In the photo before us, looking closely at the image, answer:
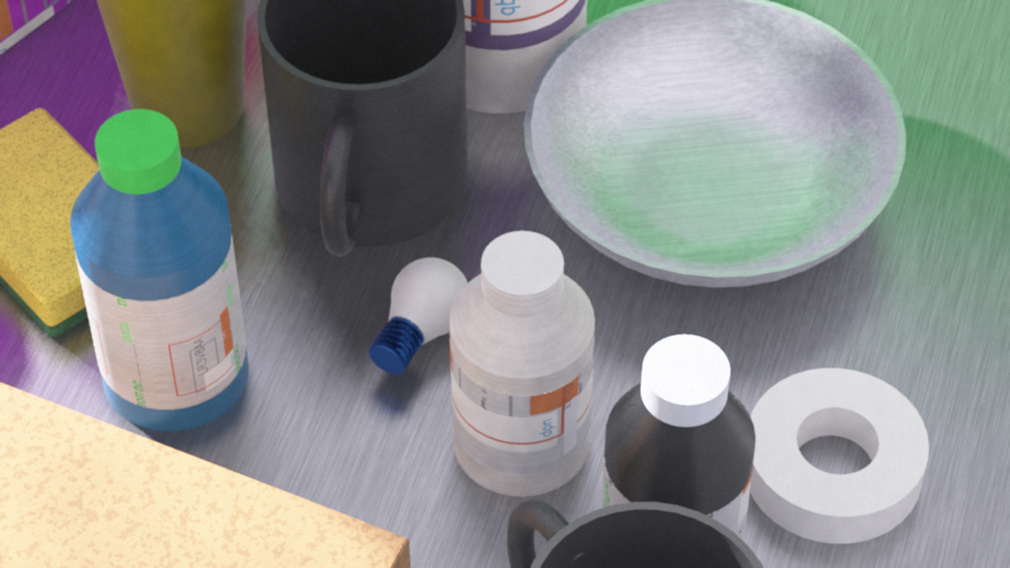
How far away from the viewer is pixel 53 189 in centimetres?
108.1

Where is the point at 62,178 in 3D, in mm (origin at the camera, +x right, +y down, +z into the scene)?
(-185, -44, 1085)

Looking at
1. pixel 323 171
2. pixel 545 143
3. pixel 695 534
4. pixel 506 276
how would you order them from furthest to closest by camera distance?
pixel 545 143 → pixel 323 171 → pixel 506 276 → pixel 695 534

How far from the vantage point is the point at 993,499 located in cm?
101.3

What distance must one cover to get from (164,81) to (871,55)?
316 millimetres

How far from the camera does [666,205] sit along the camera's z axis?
43.38 inches

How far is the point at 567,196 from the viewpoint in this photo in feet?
3.565

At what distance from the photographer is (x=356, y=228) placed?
106.6 cm

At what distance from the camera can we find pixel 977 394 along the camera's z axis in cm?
104.5

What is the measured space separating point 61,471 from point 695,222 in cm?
29.5

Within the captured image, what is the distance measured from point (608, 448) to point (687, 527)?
0.169 feet

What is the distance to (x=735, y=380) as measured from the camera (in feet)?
3.443

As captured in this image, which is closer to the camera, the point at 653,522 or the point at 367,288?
the point at 653,522

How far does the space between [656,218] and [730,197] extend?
0.111 feet

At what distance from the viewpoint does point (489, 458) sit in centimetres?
99.9

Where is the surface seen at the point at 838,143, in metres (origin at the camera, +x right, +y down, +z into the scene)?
(0.143, -0.060, 1.112)

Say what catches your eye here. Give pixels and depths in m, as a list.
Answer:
- bottle (159, 278): 0.959 m

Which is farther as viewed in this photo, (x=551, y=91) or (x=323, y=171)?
(x=551, y=91)
